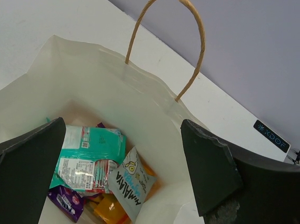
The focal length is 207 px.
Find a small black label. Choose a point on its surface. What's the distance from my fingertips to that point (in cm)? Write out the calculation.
Where the fingertips would meet: pixel (122, 124), depth ≈ 14.9 cm
Small black label: pixel (272, 133), depth ≈ 59.5 cm
Forward = object depth − fingertip depth = 59.5 − 14.9 = 44.6 cm
Right of the fingertips ≈ 41.5 cm
Down from the fingertips ≈ 8.0 cm
Total distance = √(forward² + right² + down²) = √(44.6² + 41.5² + 8.0²) = 61.4 cm
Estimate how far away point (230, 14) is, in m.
0.48
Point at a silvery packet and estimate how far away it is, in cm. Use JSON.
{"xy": [131, 182], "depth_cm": 37.4}
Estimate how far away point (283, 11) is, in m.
0.41
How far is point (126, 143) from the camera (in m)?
0.43
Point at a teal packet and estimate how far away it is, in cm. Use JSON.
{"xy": [89, 156], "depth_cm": 37.3}
